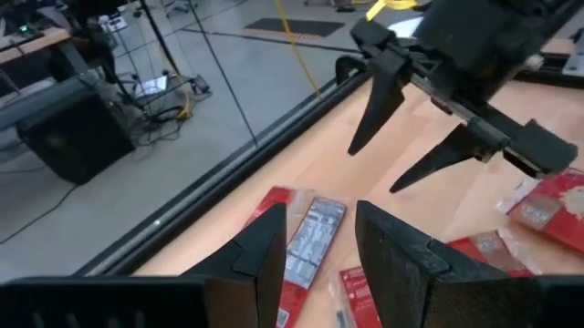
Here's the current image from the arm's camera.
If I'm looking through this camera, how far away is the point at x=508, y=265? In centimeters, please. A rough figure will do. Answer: 25 cm
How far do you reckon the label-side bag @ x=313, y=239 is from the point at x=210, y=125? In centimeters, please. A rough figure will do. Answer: 208 cm
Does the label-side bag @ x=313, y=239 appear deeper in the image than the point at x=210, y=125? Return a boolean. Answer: false
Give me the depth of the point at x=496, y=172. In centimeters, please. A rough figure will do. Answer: 35 cm
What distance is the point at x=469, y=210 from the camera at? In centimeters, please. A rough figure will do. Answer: 32 cm
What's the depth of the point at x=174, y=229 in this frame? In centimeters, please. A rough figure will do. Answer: 37 cm
